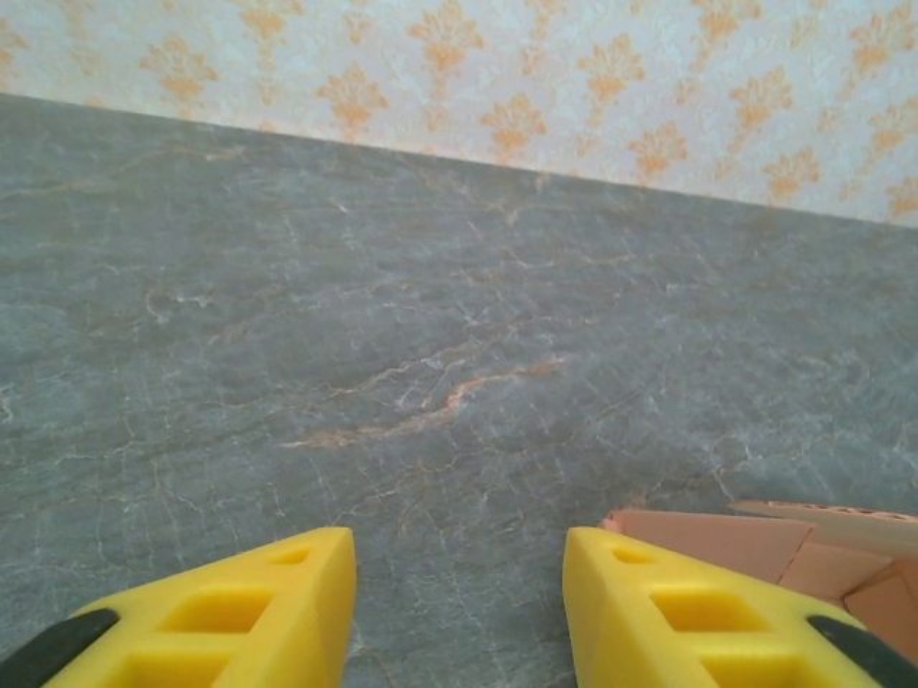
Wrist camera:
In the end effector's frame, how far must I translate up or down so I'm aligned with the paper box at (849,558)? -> 13.0 cm down
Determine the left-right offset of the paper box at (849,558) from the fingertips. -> 18.2 cm right
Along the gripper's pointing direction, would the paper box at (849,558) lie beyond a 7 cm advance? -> Yes
